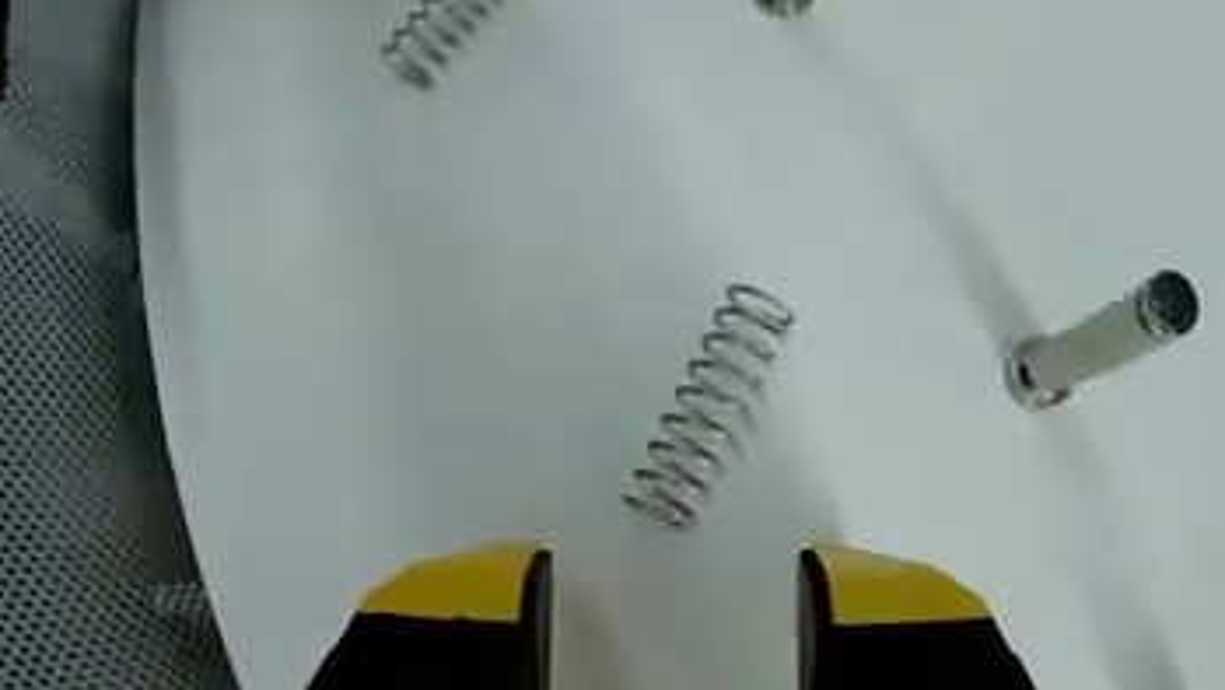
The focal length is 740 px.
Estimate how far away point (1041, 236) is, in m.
0.159
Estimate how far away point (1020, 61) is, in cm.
17.8
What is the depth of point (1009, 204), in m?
0.163
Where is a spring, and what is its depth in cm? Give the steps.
Pixel: (715, 401)
Edge pixels: (660, 516), (771, 294)
Apparent span = sqrt((771 - 660)**2 + (516 - 294)**2) = 248 px
Real span ~ 5.3 cm
Depth = focal length * real span / apparent span = 740 * 5.3 / 248 = 15.8 cm
